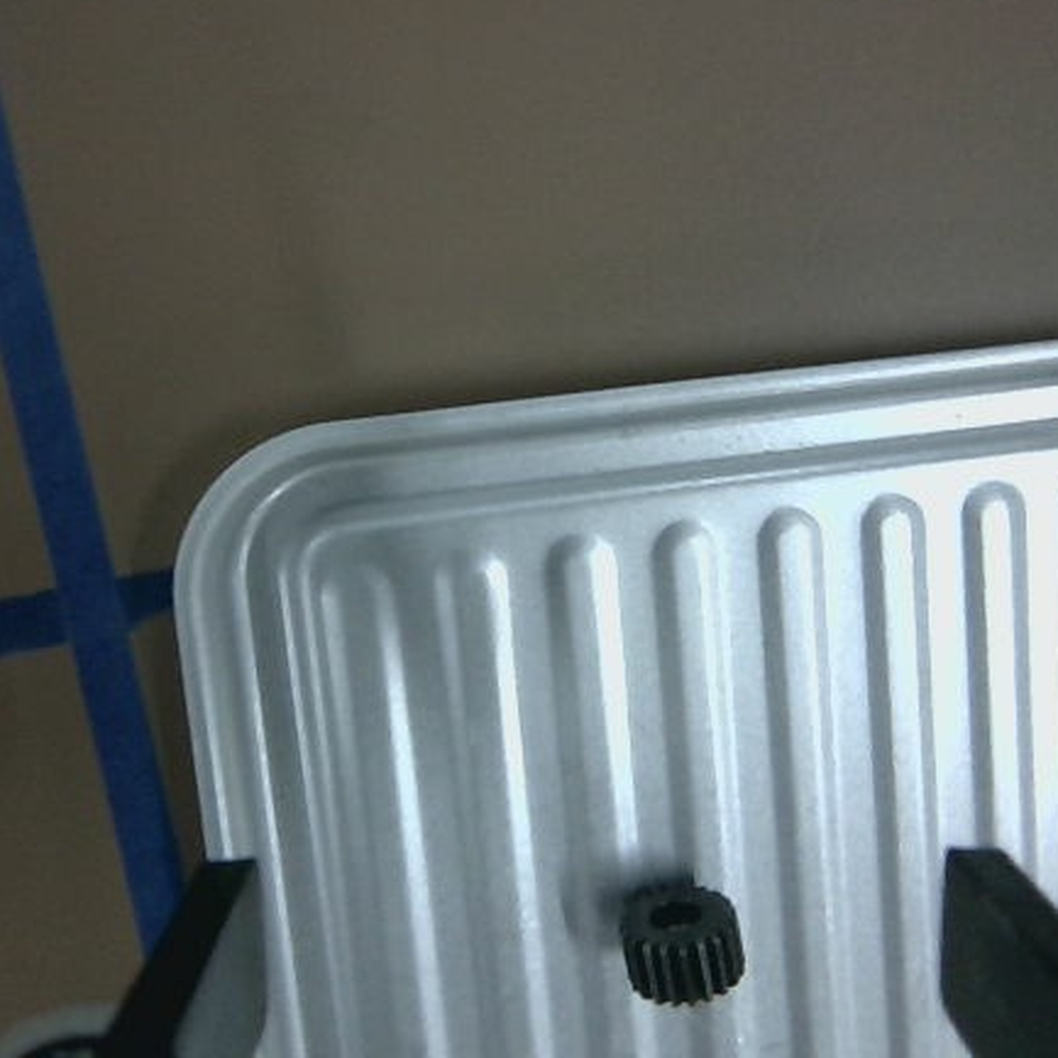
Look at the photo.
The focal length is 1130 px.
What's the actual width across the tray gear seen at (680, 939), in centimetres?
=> It's about 2.1cm across.
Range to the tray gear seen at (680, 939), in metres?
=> Its depth is about 0.197m.
